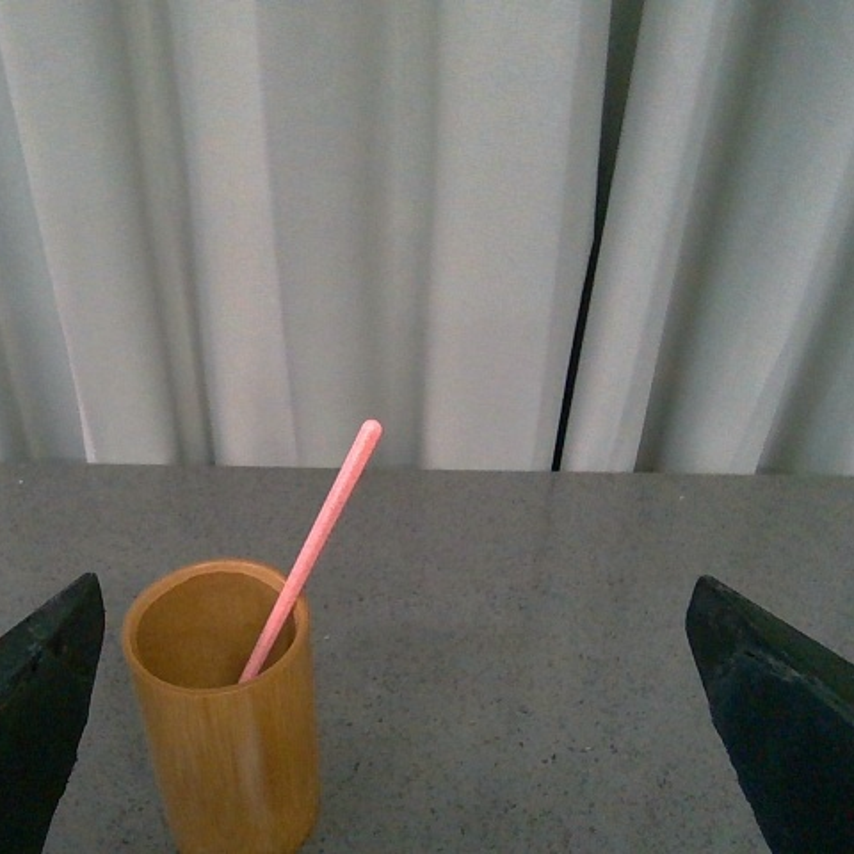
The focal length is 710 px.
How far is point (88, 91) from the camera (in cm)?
50.1
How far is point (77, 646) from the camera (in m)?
0.090
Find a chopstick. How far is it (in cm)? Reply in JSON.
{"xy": [314, 534], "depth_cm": 30.8}
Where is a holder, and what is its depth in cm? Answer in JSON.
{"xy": [221, 748], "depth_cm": 28.9}
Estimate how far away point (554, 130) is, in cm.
49.1
